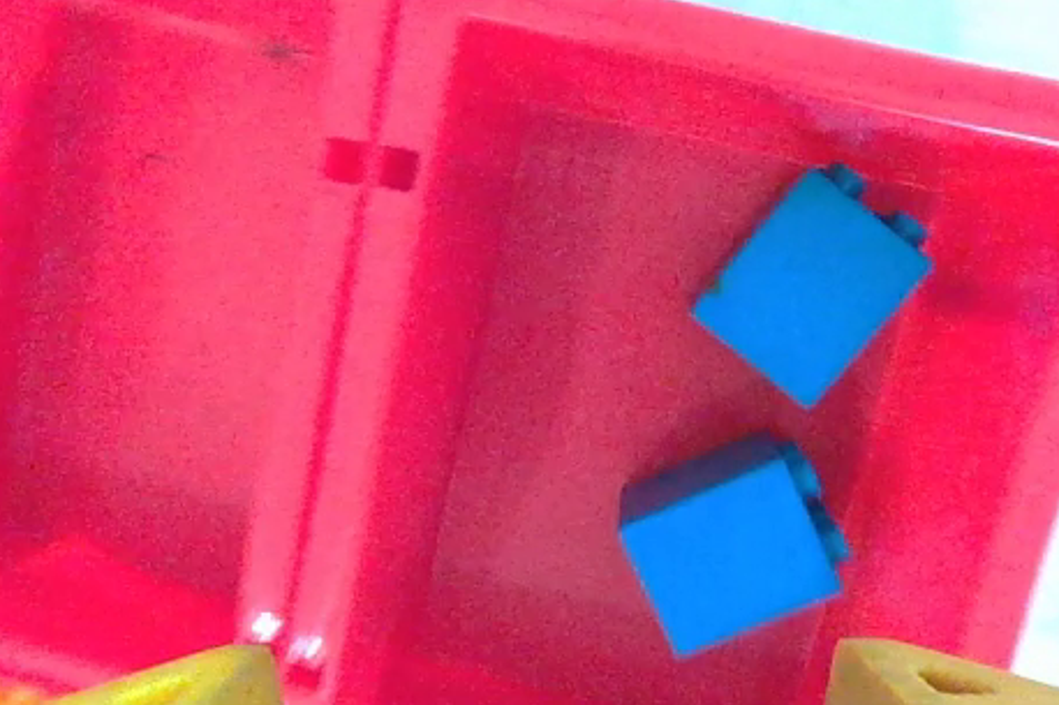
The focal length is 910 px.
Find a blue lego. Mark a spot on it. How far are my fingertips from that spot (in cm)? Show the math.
Where the fingertips would meet: at (551, 694), depth ≈ 9.3 cm
Blue lego: at (828, 269), depth ≈ 18.2 cm
Ahead = object depth − fingertip depth = 18.2 − 9.3 = 8.9 cm
Right of the fingertips ≈ 5.7 cm
Down from the fingertips ≈ -5.2 cm
Distance = √(ahead² + right² + down²) = √(8.9² + 5.7² + (-5.2)²) = 11.8 cm
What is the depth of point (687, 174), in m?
0.215
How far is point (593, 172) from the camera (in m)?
0.218
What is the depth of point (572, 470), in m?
0.227
